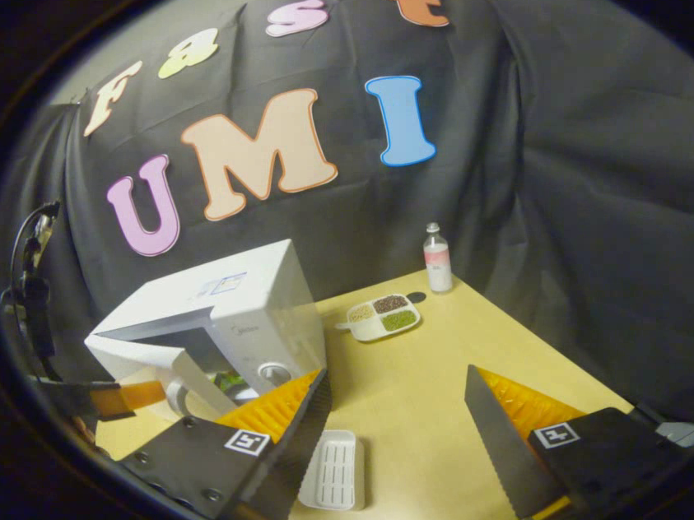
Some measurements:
The spot at pixel column 564, row 262 and the spot at pixel column 239, row 396: which one is nearer to the camera?

The spot at pixel column 239, row 396.

The spot at pixel column 189, row 232 and the spot at pixel column 226, row 272: which one is nearer to the camera?

The spot at pixel column 226, row 272.

The spot at pixel column 299, row 318 and the spot at pixel column 201, row 132: which one is nearer to the camera?

The spot at pixel column 299, row 318.

